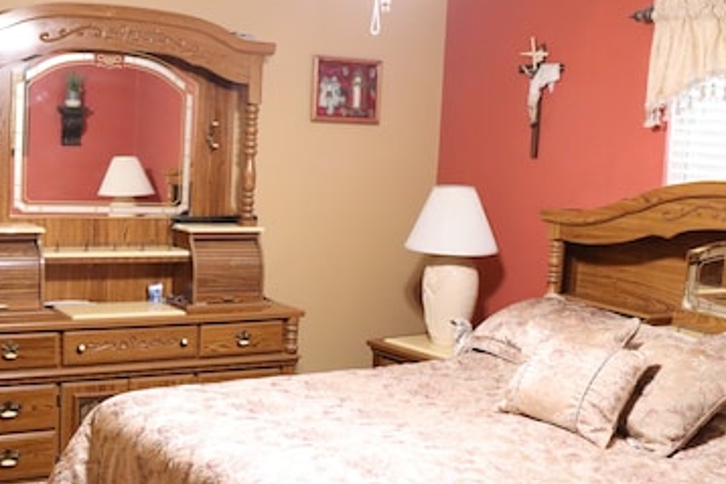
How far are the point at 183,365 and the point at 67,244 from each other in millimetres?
732

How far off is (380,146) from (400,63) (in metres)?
0.41

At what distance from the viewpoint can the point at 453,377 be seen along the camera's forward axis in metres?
3.86

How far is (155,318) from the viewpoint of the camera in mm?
4340

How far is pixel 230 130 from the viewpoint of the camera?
16.0ft

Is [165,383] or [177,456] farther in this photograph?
[165,383]

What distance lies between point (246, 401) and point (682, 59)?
2.13 metres

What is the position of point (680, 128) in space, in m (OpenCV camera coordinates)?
(1.22, -0.43, 4.27)

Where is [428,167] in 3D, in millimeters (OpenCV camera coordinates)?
(327, -373, 5470)

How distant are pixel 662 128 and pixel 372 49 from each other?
1.50 meters

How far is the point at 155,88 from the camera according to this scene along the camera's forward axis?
4.68 m

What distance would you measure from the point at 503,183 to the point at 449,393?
1692 millimetres

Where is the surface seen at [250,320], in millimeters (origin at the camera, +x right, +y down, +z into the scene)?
(-479, 336, 4575)

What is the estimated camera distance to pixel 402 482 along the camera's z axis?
269 cm

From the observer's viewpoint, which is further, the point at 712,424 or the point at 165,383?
the point at 165,383

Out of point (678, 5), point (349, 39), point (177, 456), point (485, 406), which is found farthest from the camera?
point (349, 39)

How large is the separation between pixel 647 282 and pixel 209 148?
1.98 metres

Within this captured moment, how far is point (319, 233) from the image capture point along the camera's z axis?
5.18 meters

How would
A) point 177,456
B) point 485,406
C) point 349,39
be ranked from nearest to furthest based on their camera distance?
point 177,456 < point 485,406 < point 349,39

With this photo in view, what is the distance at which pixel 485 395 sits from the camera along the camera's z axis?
3.65m

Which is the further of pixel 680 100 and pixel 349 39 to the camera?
pixel 349 39

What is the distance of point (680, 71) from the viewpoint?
4.19 meters

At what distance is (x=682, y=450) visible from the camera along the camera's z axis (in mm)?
3123
